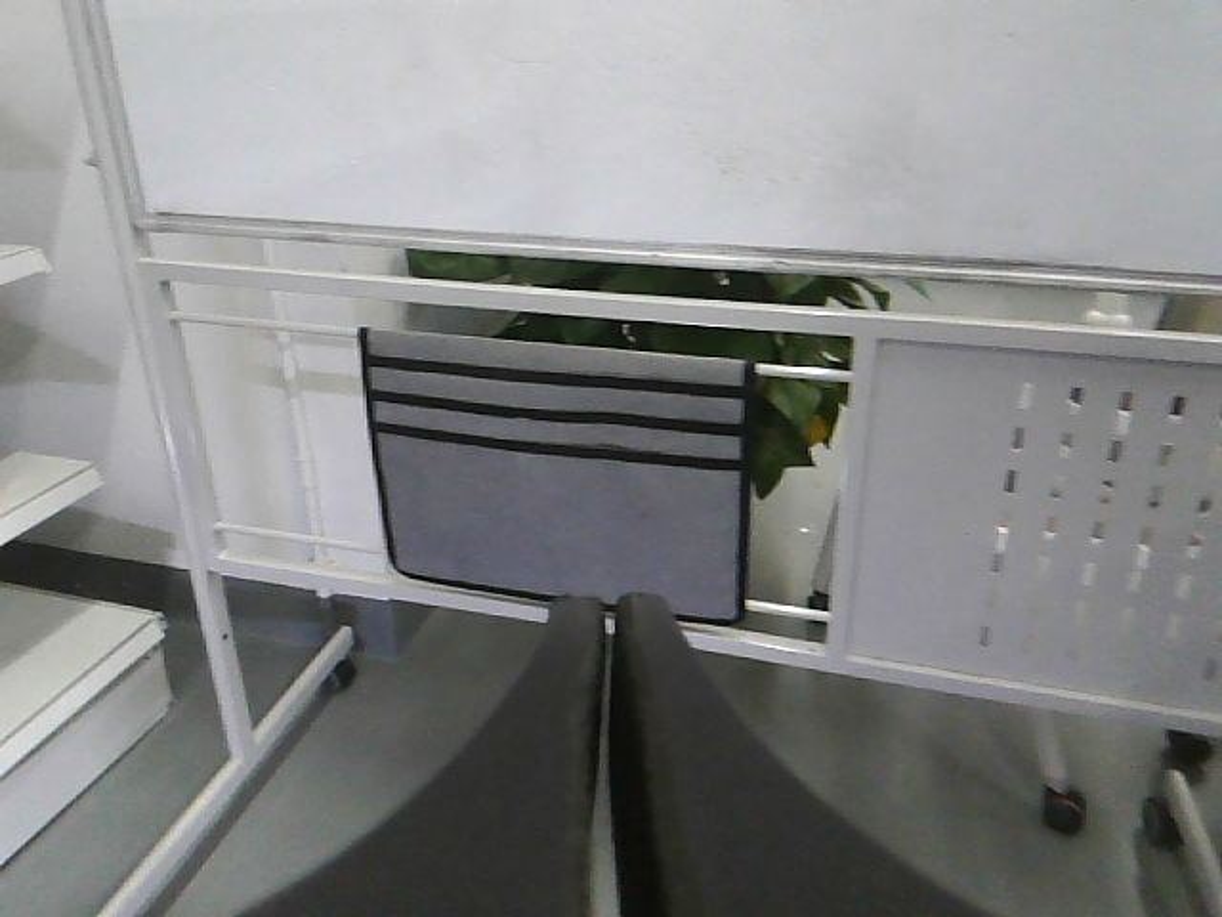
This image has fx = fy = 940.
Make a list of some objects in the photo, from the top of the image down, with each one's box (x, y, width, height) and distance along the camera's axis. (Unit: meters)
- white metal frame: [63, 0, 1159, 917]; 1.010 m
- white shelf unit: [0, 246, 170, 619]; 1.333 m
- gray fabric panel: [367, 331, 374, 55]; 0.935 m
- white perforated metal panel: [846, 340, 376, 373]; 0.866 m
- gray fabric panel: [370, 367, 373, 57]; 0.960 m
- gray fabric panel: [374, 403, 367, 57]; 0.935 m
- gray fabric panel: [380, 437, 359, 182]; 1.002 m

